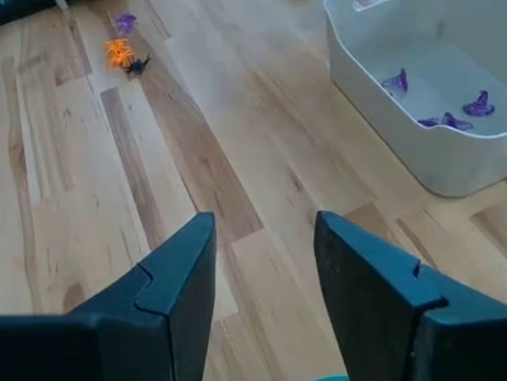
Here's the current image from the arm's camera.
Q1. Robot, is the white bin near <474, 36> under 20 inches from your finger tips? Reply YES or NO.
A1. YES

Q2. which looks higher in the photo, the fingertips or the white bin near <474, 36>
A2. the white bin near <474, 36>

